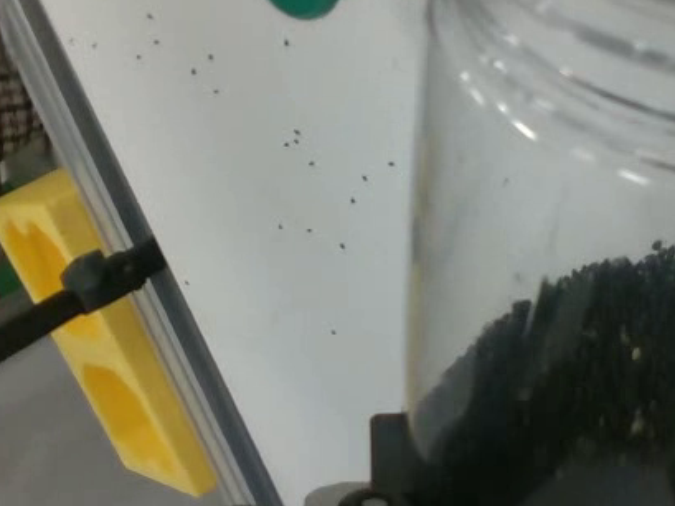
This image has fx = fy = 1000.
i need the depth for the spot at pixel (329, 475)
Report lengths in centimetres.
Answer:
64.8 centimetres
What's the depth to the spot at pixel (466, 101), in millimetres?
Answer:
350 millimetres
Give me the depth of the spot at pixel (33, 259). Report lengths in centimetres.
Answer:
92.8 centimetres
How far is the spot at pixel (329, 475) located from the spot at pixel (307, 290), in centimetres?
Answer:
16.0 centimetres
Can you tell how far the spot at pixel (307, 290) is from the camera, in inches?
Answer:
21.6 inches
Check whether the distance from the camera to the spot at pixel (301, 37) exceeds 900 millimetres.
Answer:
nope
